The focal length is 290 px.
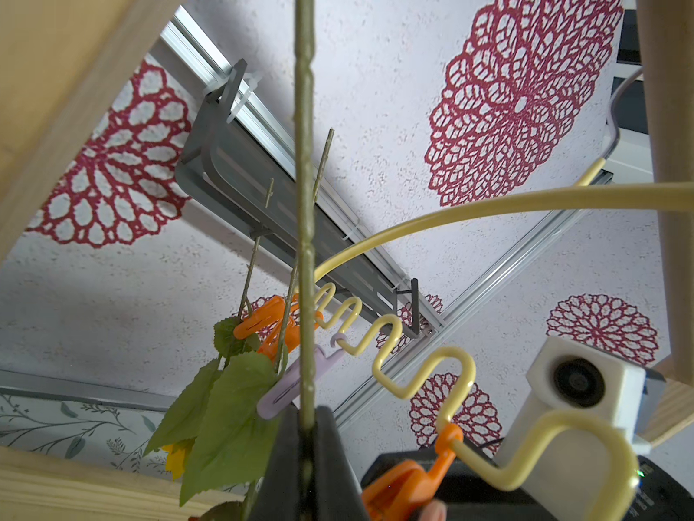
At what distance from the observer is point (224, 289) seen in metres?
0.43

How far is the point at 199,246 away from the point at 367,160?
10.28 inches

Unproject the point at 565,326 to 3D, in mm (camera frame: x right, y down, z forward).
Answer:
(497, 142, 734)

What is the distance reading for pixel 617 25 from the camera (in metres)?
0.53

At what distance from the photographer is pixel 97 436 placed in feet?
1.13

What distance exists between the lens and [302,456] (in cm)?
7.4

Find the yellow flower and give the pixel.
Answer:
[175, 456]

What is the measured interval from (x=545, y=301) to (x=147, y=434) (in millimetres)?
870

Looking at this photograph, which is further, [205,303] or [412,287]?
[412,287]

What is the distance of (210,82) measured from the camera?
25.3 centimetres

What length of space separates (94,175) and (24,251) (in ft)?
0.36

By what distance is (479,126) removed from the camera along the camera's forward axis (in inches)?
19.84

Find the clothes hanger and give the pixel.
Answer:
(502, 201)

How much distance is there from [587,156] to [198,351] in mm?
929

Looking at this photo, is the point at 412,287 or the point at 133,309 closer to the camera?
the point at 133,309

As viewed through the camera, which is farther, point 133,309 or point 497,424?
point 497,424

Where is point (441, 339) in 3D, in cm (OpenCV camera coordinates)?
(25.4, 20.4, 84.2)

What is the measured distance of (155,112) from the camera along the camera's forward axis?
0.27 meters

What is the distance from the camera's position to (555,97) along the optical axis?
0.56 m
